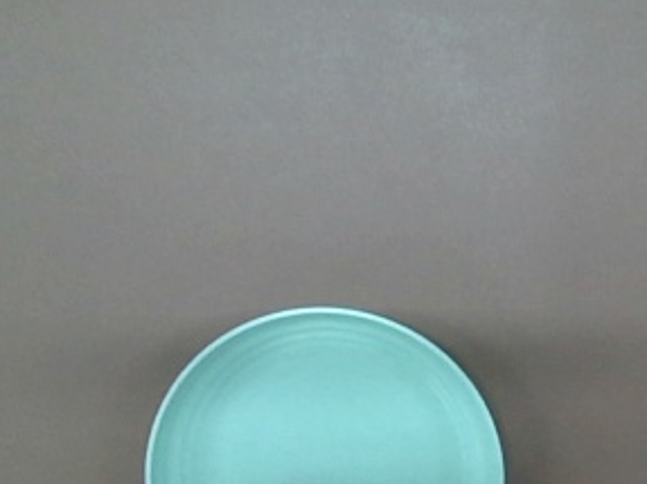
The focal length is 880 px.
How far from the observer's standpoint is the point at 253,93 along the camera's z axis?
0.483 m

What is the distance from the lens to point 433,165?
1.564 feet

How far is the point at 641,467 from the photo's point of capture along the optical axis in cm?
47.5

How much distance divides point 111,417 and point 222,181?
148mm

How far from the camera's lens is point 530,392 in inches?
18.86

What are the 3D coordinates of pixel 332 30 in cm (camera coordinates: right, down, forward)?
(0.6, -10.9, 47.8)

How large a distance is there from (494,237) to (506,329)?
2.03 inches

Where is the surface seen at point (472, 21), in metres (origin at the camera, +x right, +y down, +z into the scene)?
(0.079, -0.114, 0.471)

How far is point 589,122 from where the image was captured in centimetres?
46.8

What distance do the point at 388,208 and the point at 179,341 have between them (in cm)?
13.8

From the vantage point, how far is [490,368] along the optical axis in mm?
480

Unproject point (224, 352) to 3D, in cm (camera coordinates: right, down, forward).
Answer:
(-5.3, 6.0, 47.4)

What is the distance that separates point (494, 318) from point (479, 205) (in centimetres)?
6.3

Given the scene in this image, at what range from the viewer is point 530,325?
1.565 feet

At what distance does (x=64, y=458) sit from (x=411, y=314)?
0.708 ft

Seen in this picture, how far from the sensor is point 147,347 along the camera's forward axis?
0.497m

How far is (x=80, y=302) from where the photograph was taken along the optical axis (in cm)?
49.8

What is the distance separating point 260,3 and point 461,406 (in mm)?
239
